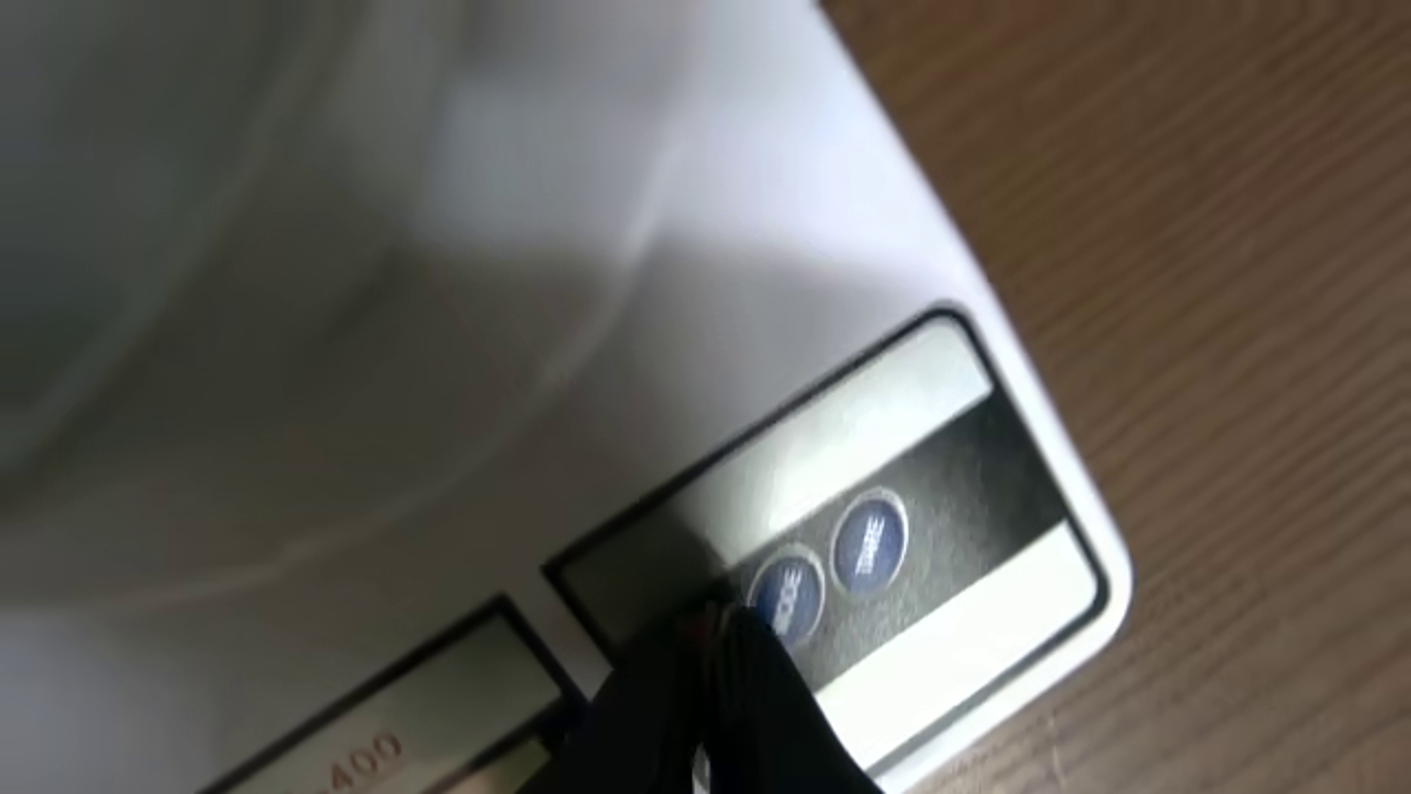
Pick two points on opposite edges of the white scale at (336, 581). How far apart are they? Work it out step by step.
True size ≈ 12.7 cm
Edge pixels: (106, 397), (1046, 397)
Size in the image = 1046 - 106 = 940 px
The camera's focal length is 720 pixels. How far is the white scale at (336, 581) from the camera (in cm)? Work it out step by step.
Depth = focal length × true size / size in the image = 720 × 12.7 / 940 = 9.7 cm
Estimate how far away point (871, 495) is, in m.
0.103
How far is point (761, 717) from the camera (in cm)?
6.7
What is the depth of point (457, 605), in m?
0.095
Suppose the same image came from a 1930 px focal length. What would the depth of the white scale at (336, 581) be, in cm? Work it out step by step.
Depth = focal length × true size / size in the image = 1930 × 12.7 / 940 = 26.1 cm
